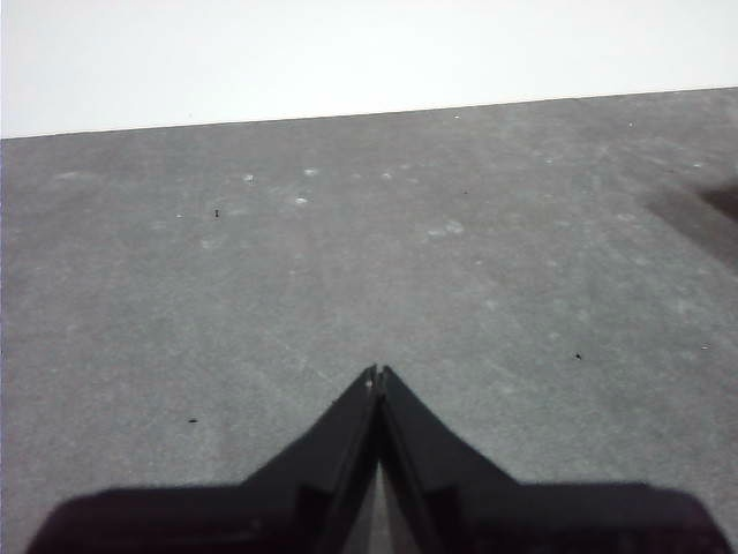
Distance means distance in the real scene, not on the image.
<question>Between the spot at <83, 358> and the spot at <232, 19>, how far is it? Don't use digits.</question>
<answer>forty-eight centimetres</answer>
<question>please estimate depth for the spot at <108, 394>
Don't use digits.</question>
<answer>twenty-nine centimetres</answer>
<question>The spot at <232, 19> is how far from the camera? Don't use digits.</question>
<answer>sixty-three centimetres</answer>
